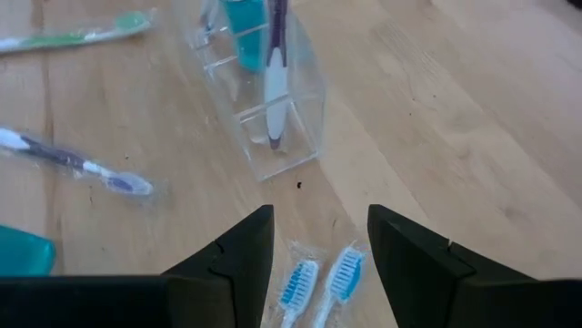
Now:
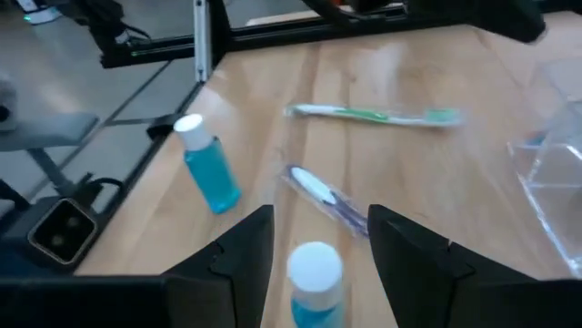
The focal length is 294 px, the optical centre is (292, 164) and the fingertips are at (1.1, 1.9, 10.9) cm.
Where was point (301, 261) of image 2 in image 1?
out of view
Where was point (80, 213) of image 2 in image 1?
out of view
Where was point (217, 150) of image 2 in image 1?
out of view
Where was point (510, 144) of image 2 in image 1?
[189, 37]
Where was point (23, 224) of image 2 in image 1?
out of view
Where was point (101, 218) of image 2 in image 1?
out of view
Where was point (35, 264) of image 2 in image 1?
out of view
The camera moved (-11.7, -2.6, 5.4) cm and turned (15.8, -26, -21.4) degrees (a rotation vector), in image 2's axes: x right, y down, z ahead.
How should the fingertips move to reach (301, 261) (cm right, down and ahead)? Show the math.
Match in image 1: out of view, so can't triangulate
Depth by eye ≈ 12.3 cm
Right of the camera = (x - centre x) × depth / focal length = (301 - 292) × 12.3 / 294 = 0.4 cm
Down from the camera = (y - centre y) × depth / focal length = (261 - 164) × 12.3 / 294 = 4.1 cm
From the fingertips = (right, down, depth) - fingertips = (0.4, 4.1, 12.3) - (1.1, 1.9, 10.9) = (-0.7, 2.2, 1.4) cm
Would closing now pinch that exact spot? no
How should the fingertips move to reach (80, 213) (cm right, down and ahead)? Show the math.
Match in image 1: out of view, so can't triangulate
Depth by eye ≈ 25.7 cm
Right of the camera ≈ -18.8 cm
Down from the camera ≈ 4.3 cm
From the fingertips = (right, down, depth) - fingertips = (-18.8, 4.3, 25.7) - (1.1, 1.9, 10.9) = (-19.9, 2.4, 14.8) cm
Would closing now pinch that exact spot? no
